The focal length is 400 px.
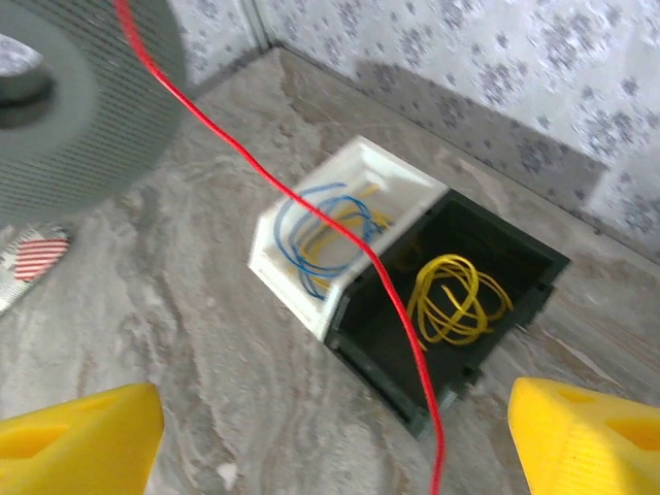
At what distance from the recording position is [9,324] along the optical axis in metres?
0.510

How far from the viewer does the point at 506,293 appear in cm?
38.2

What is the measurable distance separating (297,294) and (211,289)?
5.23 inches

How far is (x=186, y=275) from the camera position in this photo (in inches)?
19.22

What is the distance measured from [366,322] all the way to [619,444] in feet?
1.102

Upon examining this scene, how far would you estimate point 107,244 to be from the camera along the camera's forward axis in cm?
54.6

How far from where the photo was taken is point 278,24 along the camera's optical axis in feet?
2.281

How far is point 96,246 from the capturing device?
549 mm

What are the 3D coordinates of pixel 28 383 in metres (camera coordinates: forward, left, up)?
(0.457, 0.347, -0.155)

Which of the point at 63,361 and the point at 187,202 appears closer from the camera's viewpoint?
the point at 63,361

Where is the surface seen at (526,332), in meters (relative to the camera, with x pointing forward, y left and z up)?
(0.367, -0.179, -0.078)

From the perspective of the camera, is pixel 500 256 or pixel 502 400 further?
pixel 500 256

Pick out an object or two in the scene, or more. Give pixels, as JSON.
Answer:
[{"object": "red wire", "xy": [322, 217]}]

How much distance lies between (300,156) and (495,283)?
0.309 m

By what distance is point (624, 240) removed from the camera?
1.321 ft

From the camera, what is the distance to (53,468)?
6.0cm

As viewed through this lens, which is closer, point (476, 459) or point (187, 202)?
point (476, 459)

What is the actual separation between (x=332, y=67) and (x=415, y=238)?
0.407 m
